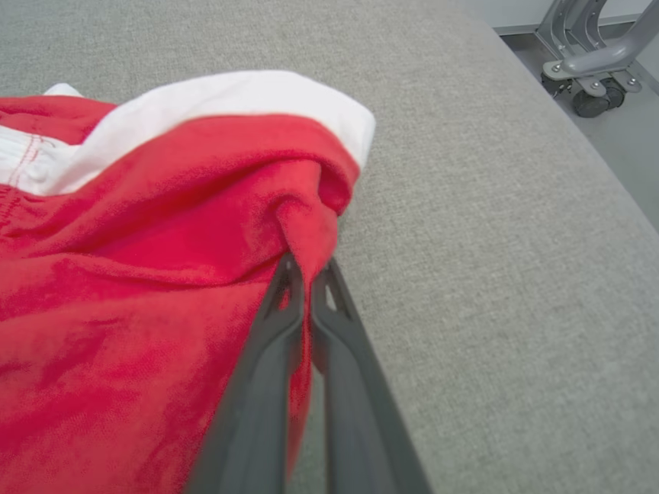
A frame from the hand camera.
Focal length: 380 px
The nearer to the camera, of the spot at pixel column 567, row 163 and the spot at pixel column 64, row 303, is the spot at pixel column 64, row 303.
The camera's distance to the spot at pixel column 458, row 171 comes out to 17 cm.
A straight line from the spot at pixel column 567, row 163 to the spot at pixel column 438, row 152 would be 6 cm long.
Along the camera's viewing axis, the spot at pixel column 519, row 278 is 15 cm out.
